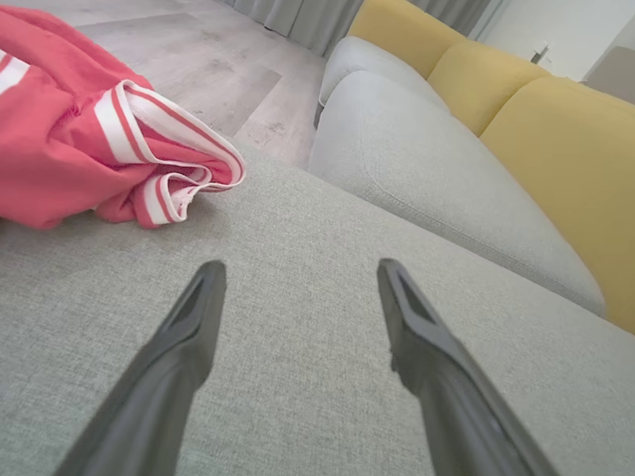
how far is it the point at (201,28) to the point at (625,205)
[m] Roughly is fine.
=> 2.26 metres
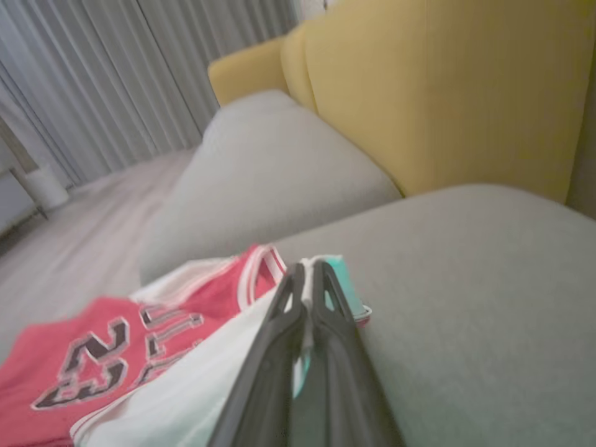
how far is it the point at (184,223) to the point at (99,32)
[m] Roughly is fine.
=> 3.47 metres
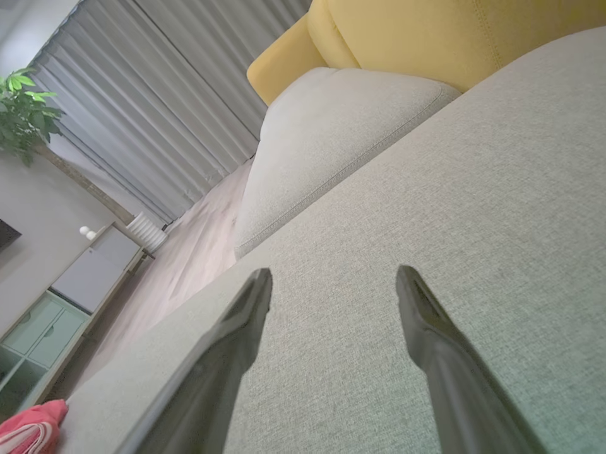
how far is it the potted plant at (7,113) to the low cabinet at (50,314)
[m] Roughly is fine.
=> 1.91 metres
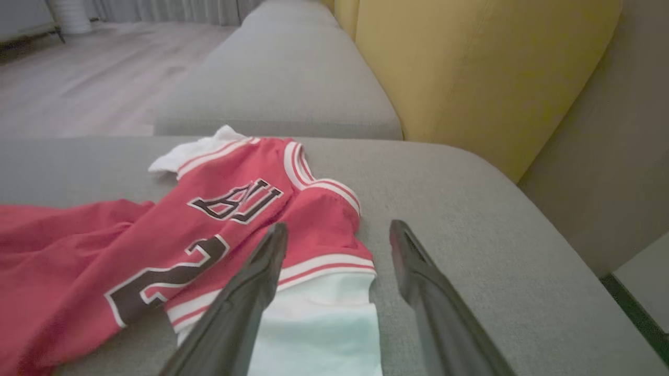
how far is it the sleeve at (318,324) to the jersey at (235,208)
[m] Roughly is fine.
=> 0.12 metres
